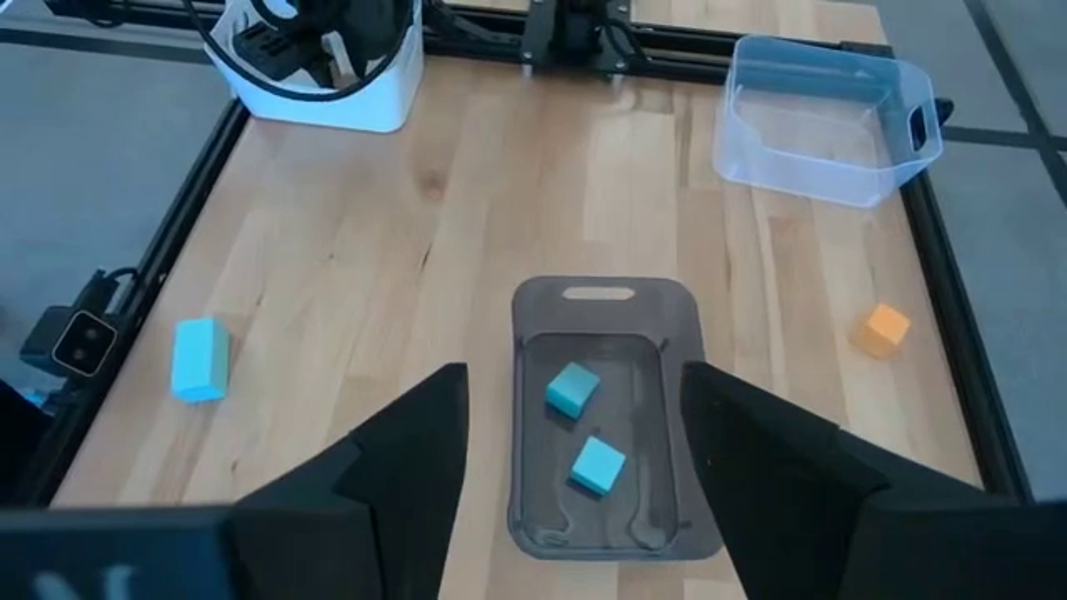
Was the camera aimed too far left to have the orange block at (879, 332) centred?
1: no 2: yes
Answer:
2
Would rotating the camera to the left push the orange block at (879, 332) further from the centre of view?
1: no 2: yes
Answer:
2
